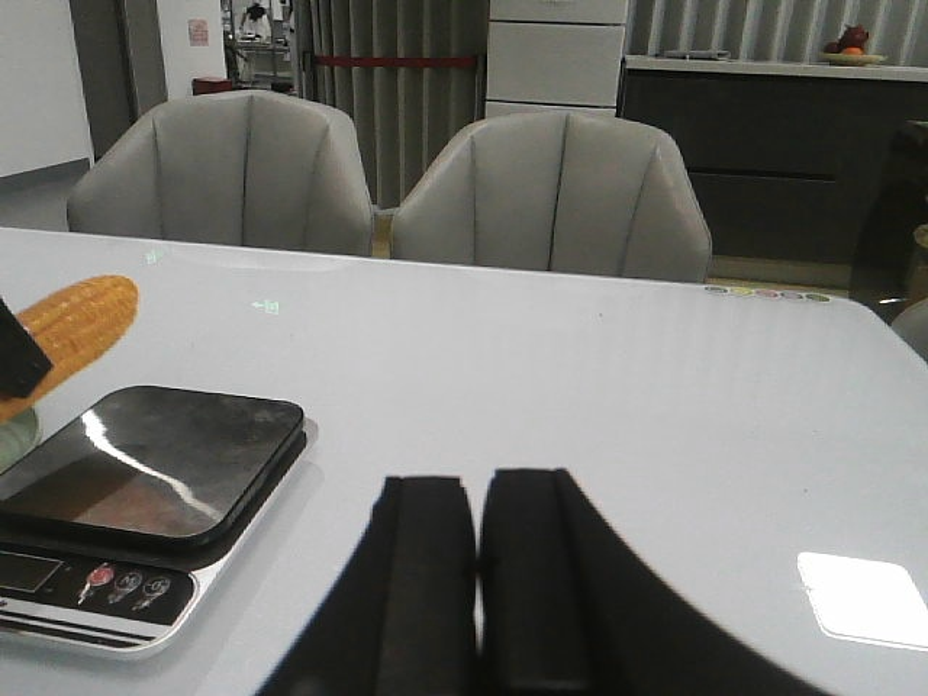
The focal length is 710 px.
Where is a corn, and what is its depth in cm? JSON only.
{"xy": [76, 325], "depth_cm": 36.0}
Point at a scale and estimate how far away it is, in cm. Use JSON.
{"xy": [126, 514], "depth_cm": 36.3}
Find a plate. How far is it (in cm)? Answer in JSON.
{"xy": [838, 58], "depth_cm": 299.9}
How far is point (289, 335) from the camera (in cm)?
67.5
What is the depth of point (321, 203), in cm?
113.8
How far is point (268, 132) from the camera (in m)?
1.20
